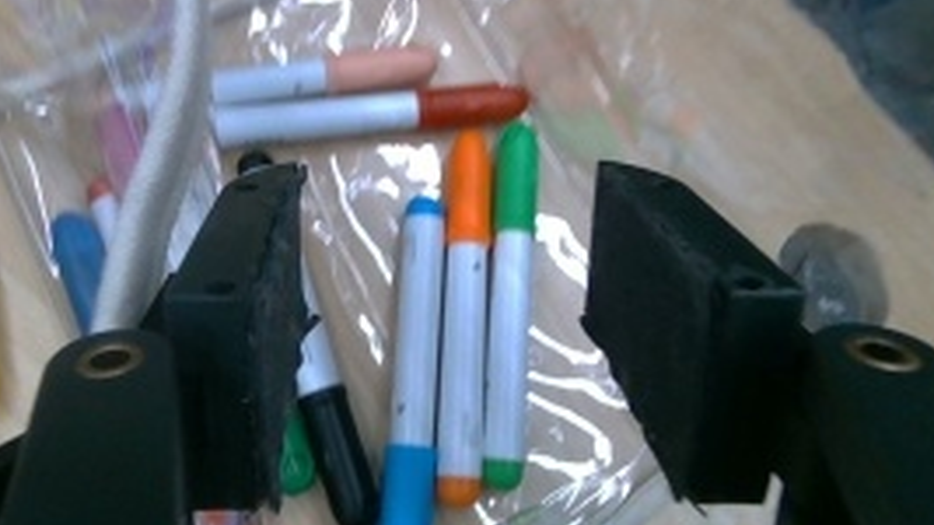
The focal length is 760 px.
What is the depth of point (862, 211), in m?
0.32
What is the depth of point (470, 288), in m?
0.27
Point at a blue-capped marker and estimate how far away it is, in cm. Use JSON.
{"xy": [425, 232], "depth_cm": 27.6}
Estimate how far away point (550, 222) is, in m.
0.30
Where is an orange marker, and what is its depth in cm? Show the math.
Pixel: (470, 166)
Opposite edges: (458, 506), (471, 131)
Span in the image = sqrt((471 - 458)^2 + (506 - 131)^2) = 375 px
Physical span ≈ 13.2 cm
Depth = focal length * physical span / span in the image = 760 * 13.2 / 375 = 26.8 cm
